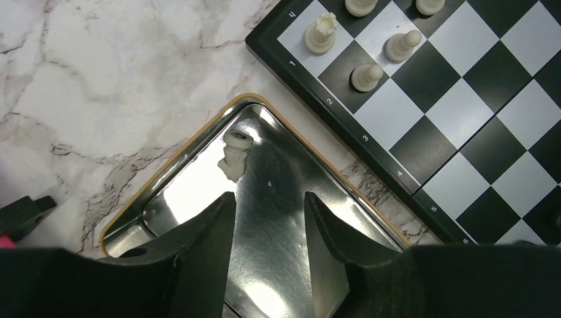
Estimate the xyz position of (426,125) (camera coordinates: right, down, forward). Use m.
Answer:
(0.089, -0.023, 0.178)

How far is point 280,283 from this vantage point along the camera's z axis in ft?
0.658

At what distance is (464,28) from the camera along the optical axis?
172 millimetres

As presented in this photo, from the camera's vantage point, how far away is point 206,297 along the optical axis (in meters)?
0.090

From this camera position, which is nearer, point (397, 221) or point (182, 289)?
point (182, 289)

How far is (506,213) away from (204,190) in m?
0.200

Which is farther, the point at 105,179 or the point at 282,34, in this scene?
the point at 105,179

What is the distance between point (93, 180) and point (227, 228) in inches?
4.93

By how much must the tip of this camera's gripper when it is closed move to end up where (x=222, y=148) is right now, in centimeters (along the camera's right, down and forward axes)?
(-3.3, -2.8, 4.0)

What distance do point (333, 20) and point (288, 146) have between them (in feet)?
0.262

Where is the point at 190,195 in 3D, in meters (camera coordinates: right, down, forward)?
(-0.062, 0.022, 0.191)

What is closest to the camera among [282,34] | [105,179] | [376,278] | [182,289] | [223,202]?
[376,278]

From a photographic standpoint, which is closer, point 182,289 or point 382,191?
point 182,289

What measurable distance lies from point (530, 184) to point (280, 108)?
170 mm

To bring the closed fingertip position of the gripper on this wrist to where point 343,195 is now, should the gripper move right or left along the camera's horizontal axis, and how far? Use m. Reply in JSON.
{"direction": "right", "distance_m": 0.048}

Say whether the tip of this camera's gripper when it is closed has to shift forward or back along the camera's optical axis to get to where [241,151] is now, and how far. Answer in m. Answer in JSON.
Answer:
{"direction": "forward", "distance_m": 0.038}

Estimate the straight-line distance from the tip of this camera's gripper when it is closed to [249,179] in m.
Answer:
0.047

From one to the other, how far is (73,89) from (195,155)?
0.298 ft

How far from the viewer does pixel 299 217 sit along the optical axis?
19.7 centimetres

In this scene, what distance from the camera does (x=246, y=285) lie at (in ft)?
0.654

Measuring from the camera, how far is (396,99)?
6.91 inches

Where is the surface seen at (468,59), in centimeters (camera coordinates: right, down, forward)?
(11.3, -6.3, 17.4)

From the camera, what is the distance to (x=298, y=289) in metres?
0.202

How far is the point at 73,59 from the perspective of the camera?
183mm

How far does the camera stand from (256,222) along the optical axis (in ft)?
0.642

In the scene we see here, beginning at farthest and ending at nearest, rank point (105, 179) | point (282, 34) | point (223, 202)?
point (105, 179)
point (282, 34)
point (223, 202)

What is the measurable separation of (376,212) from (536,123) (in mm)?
115
